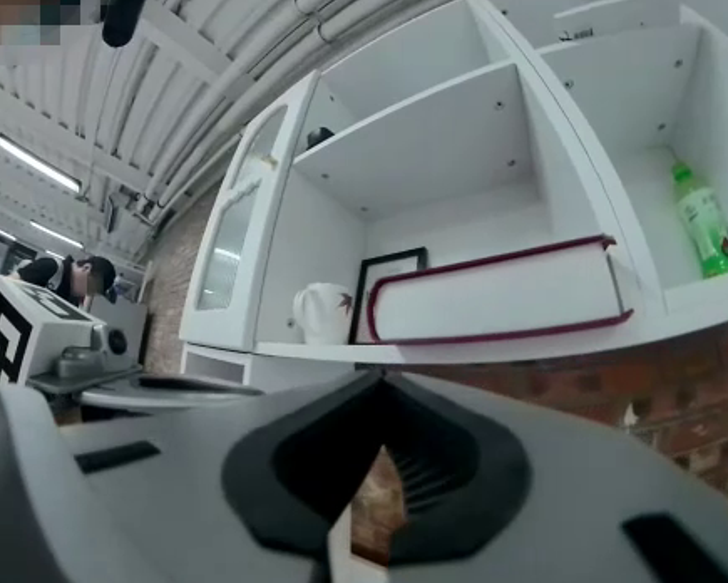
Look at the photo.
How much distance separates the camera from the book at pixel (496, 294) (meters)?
approximately 0.151 meters
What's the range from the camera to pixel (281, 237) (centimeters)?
approximately 39.2 centimeters
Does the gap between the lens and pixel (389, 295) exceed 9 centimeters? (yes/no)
yes
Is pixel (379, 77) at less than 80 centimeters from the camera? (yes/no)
yes
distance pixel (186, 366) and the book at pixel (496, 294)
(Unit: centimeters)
approximately 58.2 centimeters
